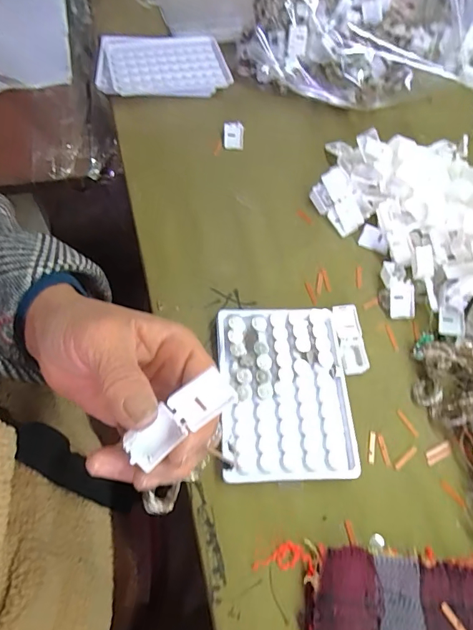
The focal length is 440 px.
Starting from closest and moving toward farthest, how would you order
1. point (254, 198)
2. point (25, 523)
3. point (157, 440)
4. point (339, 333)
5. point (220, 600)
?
point (157, 440) < point (220, 600) < point (25, 523) < point (339, 333) < point (254, 198)

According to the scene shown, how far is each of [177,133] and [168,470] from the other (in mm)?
374

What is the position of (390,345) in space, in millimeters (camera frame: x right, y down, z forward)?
(128, 26, 368)

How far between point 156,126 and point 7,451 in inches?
14.27

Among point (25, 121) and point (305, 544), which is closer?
point (305, 544)

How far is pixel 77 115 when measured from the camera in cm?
52.6

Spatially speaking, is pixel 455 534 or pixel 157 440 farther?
pixel 455 534

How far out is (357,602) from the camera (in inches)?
10.19

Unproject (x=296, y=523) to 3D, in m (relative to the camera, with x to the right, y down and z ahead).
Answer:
(0.039, 0.138, 0.293)

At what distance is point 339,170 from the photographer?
0.42m

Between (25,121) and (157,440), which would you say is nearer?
(157,440)

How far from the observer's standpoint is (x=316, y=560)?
280 mm

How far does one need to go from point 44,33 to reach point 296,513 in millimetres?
559

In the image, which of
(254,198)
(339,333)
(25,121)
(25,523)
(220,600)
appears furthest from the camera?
(25,121)

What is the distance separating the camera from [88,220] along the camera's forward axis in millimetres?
501

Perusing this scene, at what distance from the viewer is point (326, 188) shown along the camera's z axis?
0.42 metres

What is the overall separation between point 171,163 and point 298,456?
12.04 inches

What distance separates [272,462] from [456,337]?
0.593 feet

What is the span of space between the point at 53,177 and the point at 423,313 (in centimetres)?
40.3

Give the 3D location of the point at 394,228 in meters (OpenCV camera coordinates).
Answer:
(0.141, -0.077, 0.396)

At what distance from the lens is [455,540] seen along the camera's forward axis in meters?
0.30

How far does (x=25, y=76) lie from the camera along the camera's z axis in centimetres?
54.7

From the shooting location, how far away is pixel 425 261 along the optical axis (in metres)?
0.37
